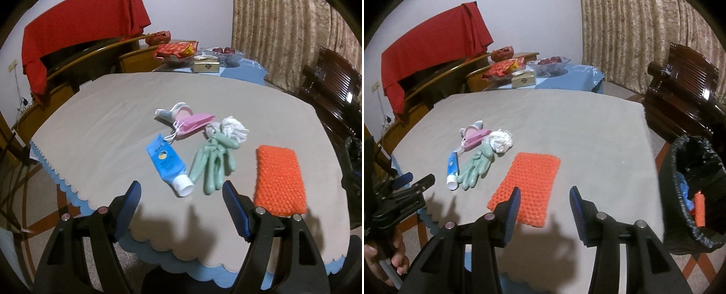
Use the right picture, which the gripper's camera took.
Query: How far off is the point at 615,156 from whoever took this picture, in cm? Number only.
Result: 28.2
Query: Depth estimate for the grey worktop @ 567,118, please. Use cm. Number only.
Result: 39.8
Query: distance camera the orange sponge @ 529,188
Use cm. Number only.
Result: 24.0
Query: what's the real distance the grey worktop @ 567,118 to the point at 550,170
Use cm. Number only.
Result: 20.6
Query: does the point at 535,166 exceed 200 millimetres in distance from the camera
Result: Yes.
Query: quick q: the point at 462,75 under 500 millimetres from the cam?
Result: No.
